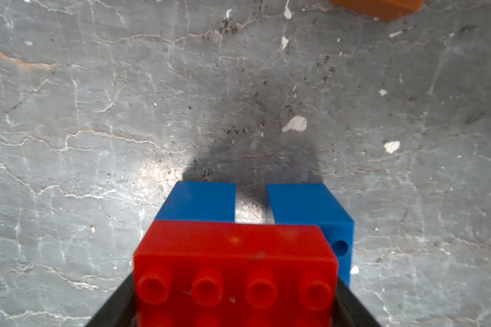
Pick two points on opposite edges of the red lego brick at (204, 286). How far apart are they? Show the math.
Physical size ≈ 6.0 cm
Endpoints: (135, 284), (334, 291)
Size in pixels = sqrt((334 - 135)^2 + (291 - 284)^2) = 199 px
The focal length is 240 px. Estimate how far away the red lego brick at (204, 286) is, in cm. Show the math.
Depth = focal length * physical size / size in pixels = 240 * 6.0 / 199 = 7.2 cm
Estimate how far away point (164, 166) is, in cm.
13.4
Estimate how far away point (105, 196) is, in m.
0.14
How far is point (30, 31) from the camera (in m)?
0.12
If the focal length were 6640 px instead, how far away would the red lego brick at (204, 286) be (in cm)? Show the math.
Depth = focal length * physical size / size in pixels = 6640 * 6.0 / 199 = 200.2 cm
